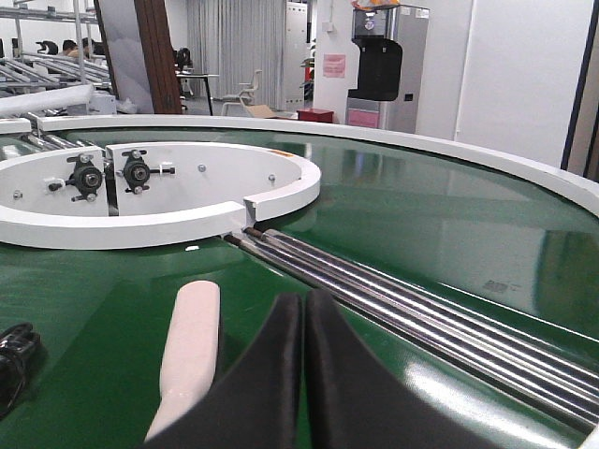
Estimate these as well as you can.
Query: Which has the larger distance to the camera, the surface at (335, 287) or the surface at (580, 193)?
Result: surface at (580, 193)
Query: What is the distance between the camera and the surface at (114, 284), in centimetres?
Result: 52.9
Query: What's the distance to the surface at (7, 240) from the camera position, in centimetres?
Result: 61.0
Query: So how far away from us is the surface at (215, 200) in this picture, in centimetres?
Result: 115.2
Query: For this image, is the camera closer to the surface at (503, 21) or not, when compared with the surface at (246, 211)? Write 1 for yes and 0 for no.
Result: 0
